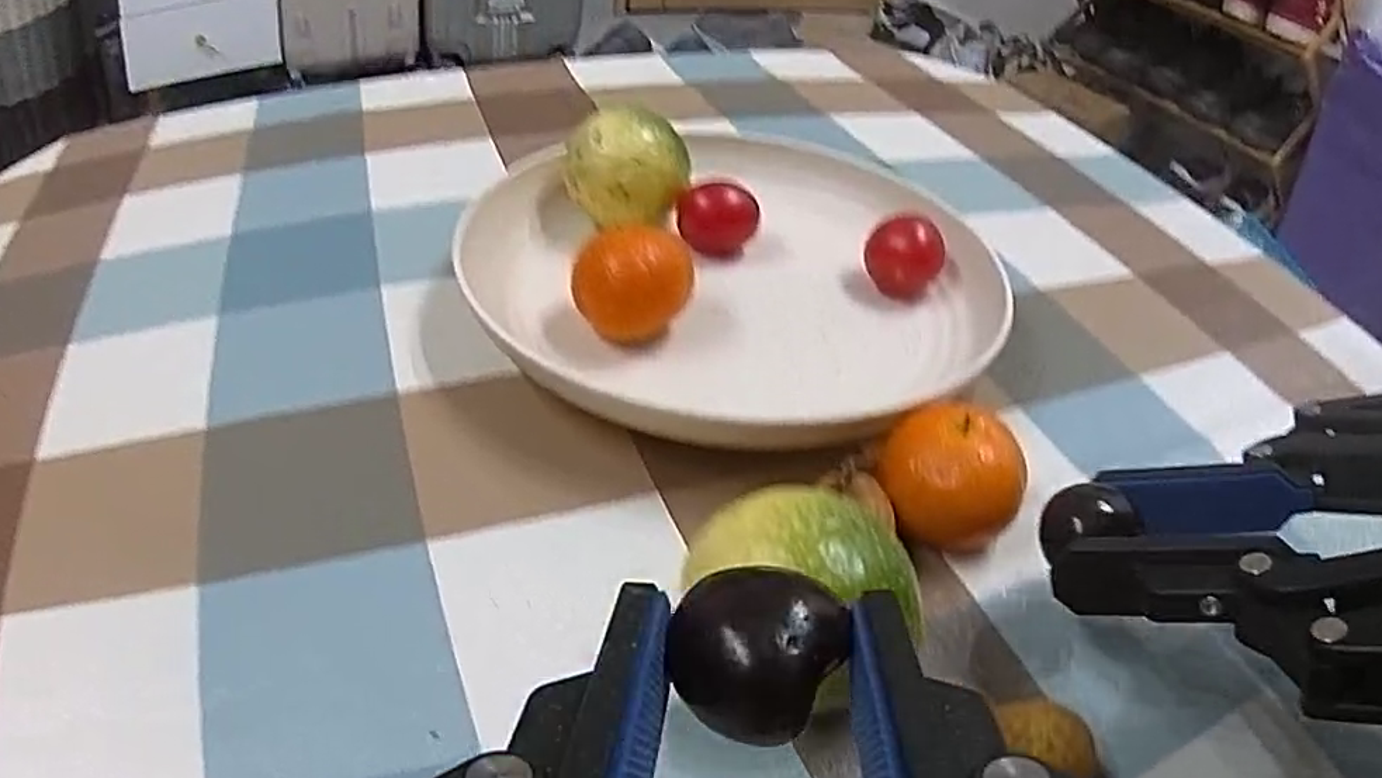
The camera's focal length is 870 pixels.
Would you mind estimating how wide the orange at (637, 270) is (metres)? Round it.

Somewhere near 0.04 m.

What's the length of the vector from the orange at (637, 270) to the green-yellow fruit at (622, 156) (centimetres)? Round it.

The distance is about 7 cm.

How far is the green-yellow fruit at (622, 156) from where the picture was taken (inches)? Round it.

Close to 12 in.

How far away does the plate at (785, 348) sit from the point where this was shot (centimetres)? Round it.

That's 30 cm.

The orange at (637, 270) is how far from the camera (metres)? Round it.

0.27 m from the camera.

